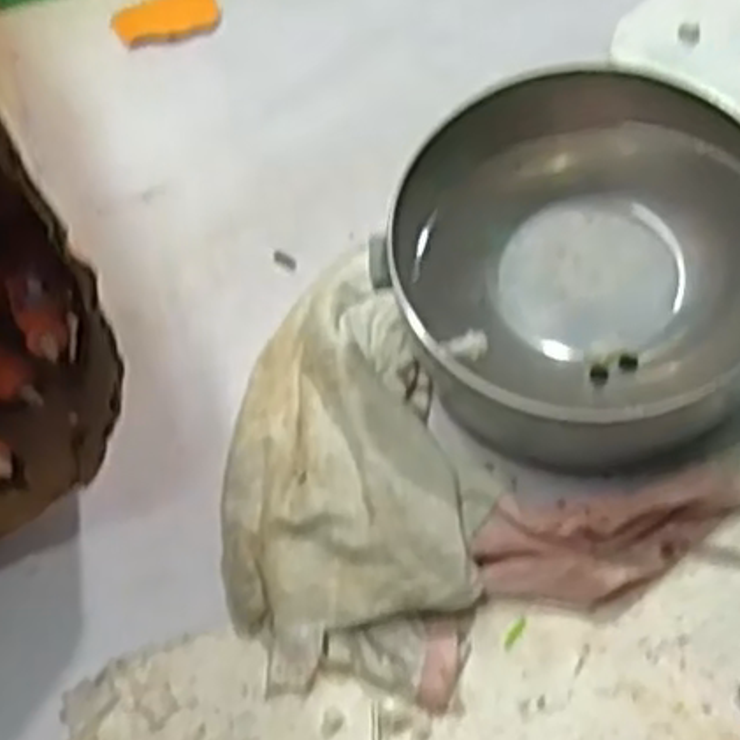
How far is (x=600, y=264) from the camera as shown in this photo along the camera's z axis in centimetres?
43.0

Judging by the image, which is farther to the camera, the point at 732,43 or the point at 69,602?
the point at 732,43

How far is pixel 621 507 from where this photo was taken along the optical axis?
0.396 m

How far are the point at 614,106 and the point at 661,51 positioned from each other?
14.9 centimetres

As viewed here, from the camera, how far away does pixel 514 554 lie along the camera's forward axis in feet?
1.289

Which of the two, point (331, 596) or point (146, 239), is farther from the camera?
point (146, 239)

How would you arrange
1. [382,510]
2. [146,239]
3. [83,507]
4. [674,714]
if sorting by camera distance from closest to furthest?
[674,714] → [382,510] → [83,507] → [146,239]

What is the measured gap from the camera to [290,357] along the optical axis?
45.6 cm

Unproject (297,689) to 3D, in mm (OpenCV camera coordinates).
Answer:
(-24, 109, 388)

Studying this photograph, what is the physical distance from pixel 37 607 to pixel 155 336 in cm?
12.4

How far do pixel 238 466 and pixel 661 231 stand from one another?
0.602ft

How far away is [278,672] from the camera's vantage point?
392 millimetres

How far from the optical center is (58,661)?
411 millimetres

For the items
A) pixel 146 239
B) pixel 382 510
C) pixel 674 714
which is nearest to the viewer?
pixel 674 714

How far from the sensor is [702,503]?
0.394 meters

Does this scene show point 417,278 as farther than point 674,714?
Yes

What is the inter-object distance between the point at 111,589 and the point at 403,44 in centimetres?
30.0

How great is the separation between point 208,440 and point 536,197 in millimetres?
159

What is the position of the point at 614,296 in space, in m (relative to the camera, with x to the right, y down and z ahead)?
(0.092, -0.028, 0.423)

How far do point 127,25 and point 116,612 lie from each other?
0.313m

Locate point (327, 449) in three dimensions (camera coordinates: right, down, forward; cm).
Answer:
(-1.5, 2.9, 42.0)

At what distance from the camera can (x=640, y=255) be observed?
0.428 metres

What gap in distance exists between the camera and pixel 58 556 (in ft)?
1.433
